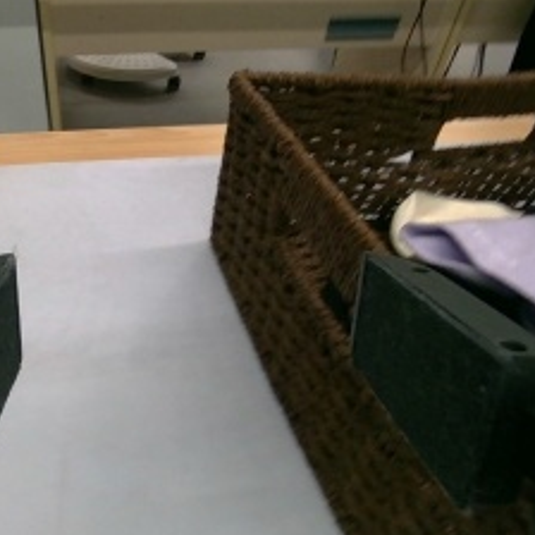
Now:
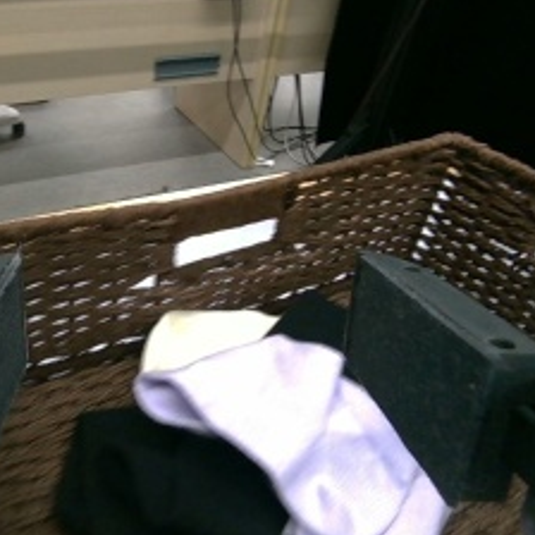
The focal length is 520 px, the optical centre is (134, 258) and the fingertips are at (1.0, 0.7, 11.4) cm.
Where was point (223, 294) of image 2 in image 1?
[465, 187]
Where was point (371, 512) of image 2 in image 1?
out of view
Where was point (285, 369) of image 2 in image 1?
out of view
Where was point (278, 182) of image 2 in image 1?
out of view
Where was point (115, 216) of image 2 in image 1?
[402, 83]
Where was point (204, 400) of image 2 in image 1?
[474, 247]
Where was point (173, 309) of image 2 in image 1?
[421, 189]
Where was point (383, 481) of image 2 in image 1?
out of view
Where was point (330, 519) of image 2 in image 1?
out of view
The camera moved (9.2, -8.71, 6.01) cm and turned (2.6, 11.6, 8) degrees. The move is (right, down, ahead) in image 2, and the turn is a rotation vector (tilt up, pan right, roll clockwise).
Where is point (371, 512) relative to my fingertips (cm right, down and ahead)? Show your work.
Match in image 1: out of view, so can't triangulate
Estimated depth ≈ 24.1 cm
Right of the camera ≈ 11.1 cm
Down from the camera ≈ 11.9 cm
From the fingertips = (right, down, depth) − fingertips = (11.1, 11.9, 24.1) − (1.0, 0.7, 11.4) = (10.1, 11.2, 12.7) cm
Would closing now pinch that exact spot? no
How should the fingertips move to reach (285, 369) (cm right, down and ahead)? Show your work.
Match in image 1: out of view, so can't triangulate
Estimated depth ≈ 28.4 cm
Right of the camera = (x − centre x) × depth ÷ focal length = (285 − 134) × 28.4 ÷ 520 = 8.2 cm
Down from the camera = (y − centre y) × depth ÷ focal length = (369 − 258) × 28.4 ÷ 520 = 6.1 cm
From the fingertips = (right, down, depth) − fingertips = (8.2, 6.1, 28.4) − (1.0, 0.7, 11.4) = (7.2, 5.4, 17.0) cm
Would closing now pinch that exact spot? no
